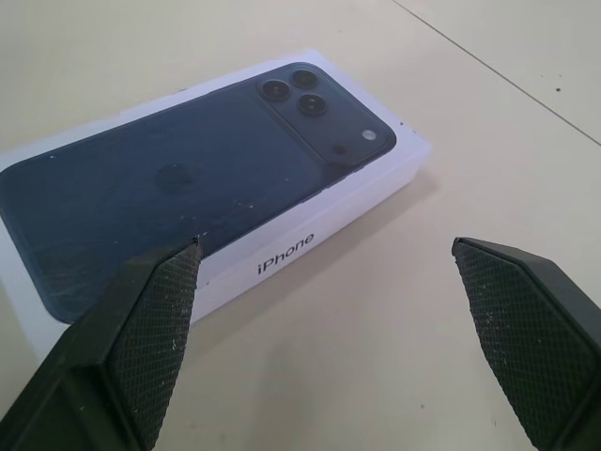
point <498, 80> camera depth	25.1cm.
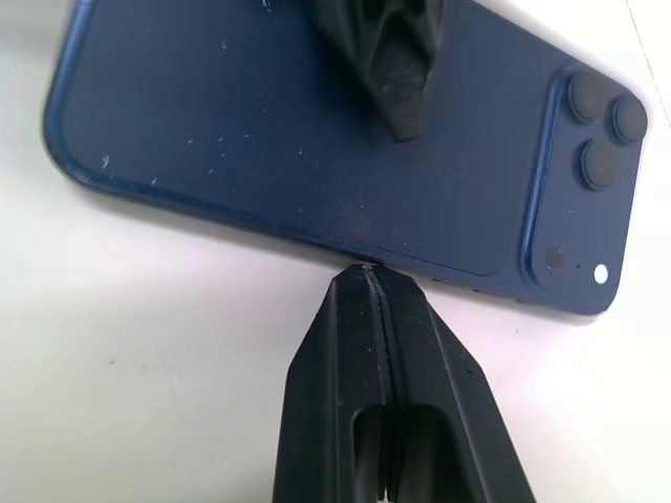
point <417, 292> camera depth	7.9cm.
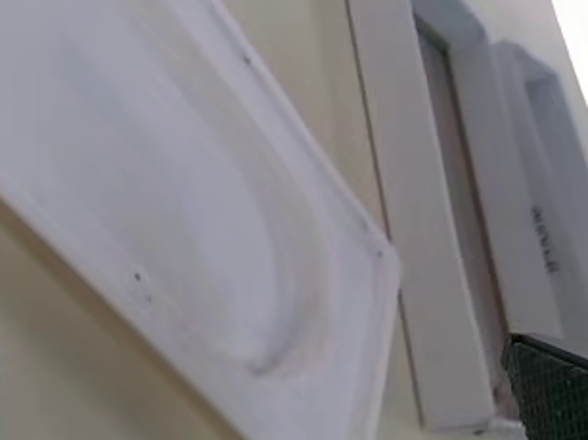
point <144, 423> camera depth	13.4cm.
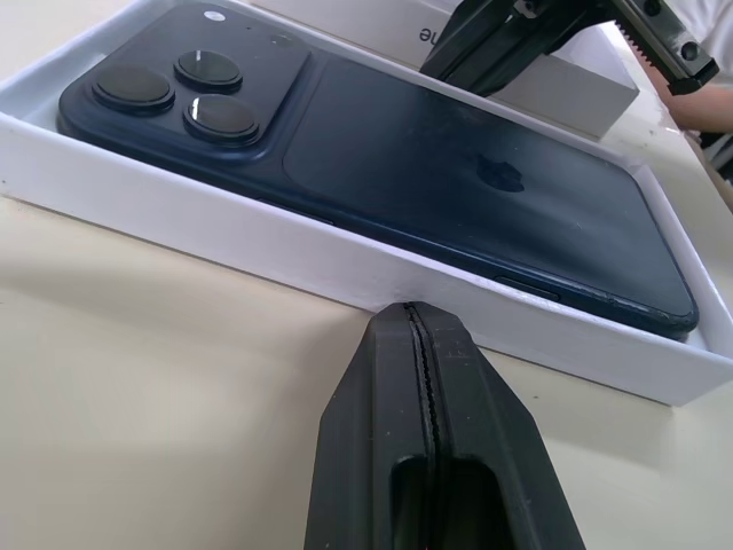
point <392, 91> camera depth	14.4cm.
